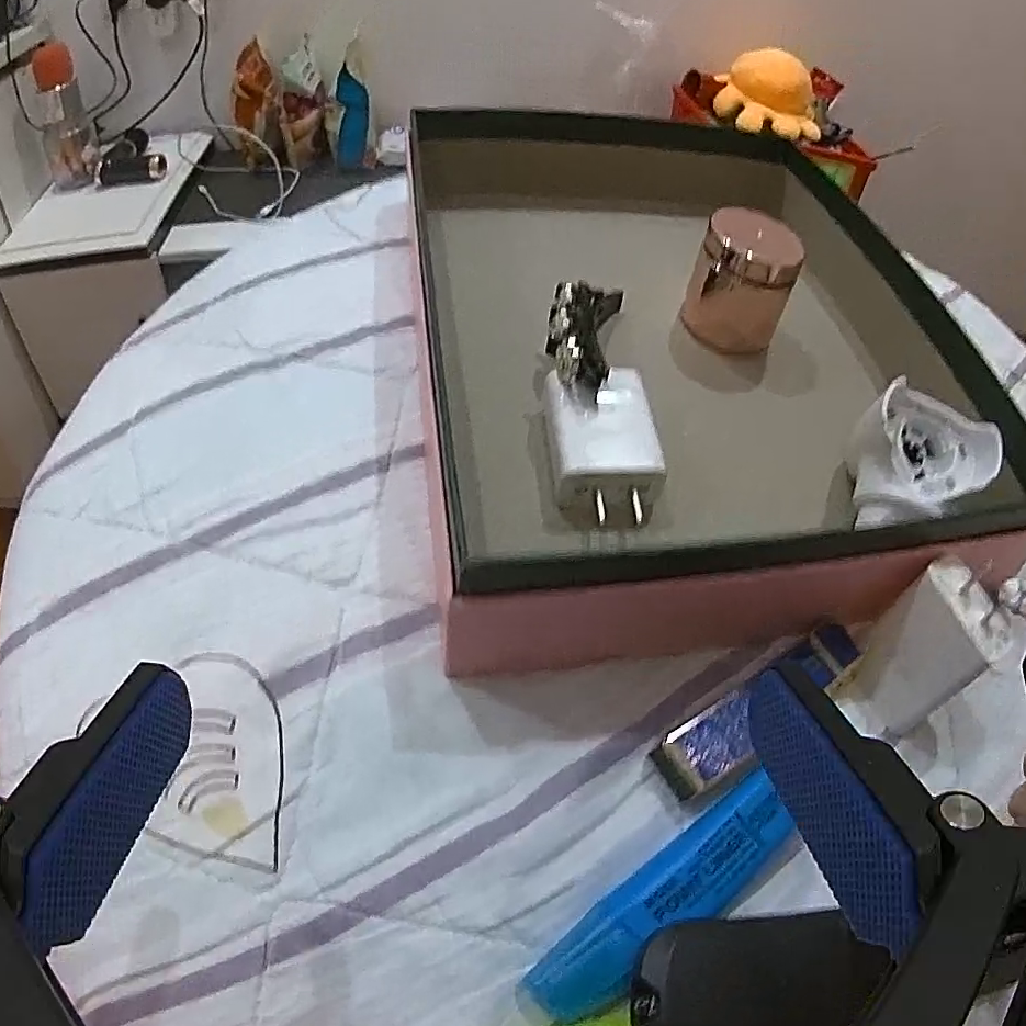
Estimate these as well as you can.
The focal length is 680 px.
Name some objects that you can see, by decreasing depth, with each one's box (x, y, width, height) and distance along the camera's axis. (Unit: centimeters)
- white plastic object: [377, 126, 31, 41], 105.9 cm
- orange plush toy: [712, 48, 110, 94], 88.6 cm
- black metal clip: [544, 281, 79, 114], 27.3 cm
- pink cylindrical jar: [680, 207, 124, 147], 25.8 cm
- white power adapter: [542, 368, 124, 160], 22.5 cm
- white plastic object: [845, 376, 158, 153], 22.3 cm
- white plastic object: [834, 557, 181, 179], 16.9 cm
- blue highlighter: [522, 768, 271, 256], 14.9 cm

